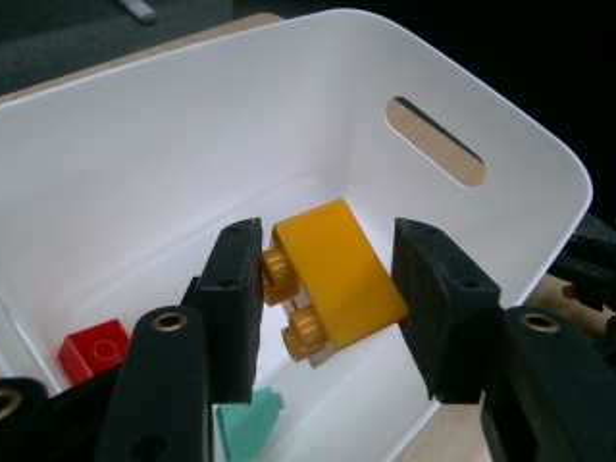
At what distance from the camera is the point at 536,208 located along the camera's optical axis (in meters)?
0.245

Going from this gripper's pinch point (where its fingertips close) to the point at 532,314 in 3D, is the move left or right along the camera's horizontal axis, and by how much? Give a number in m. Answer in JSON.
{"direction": "right", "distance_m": 0.033}

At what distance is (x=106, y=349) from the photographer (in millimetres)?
214

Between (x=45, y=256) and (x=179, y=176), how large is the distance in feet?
0.288

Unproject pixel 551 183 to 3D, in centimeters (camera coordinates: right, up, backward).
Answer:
(13.4, 2.6, -23.6)

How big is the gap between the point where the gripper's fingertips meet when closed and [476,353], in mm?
47

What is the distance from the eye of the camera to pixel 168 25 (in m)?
1.539

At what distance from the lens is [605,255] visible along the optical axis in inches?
12.08

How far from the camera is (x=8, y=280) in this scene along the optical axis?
18.2cm

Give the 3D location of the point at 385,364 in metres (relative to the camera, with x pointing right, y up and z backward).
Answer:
(0.051, -0.088, -0.278)

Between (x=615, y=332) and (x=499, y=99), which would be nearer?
(x=499, y=99)

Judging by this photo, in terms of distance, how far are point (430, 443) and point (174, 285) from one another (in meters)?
0.196

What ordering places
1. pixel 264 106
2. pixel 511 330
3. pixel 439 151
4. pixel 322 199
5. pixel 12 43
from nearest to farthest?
pixel 511 330, pixel 264 106, pixel 322 199, pixel 439 151, pixel 12 43

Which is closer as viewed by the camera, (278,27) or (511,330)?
(511,330)

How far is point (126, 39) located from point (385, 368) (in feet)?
5.092

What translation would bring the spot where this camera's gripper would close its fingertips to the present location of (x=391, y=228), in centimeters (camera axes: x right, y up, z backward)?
(6.2, 0.9, -22.6)

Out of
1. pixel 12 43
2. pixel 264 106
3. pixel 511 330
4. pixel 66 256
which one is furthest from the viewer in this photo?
pixel 12 43

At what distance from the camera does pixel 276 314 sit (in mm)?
287

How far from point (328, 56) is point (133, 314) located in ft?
0.690

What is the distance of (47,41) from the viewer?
4.341ft

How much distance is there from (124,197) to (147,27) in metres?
1.544

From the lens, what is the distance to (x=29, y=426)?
50 millimetres

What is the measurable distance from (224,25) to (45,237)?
386 millimetres

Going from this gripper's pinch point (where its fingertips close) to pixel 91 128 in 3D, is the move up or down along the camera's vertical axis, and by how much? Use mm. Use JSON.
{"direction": "up", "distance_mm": 54}

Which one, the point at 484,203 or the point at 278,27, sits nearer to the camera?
the point at 278,27

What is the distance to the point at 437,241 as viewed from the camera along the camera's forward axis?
9.1cm

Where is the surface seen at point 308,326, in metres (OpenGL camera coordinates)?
(0.000, -0.021, -0.092)
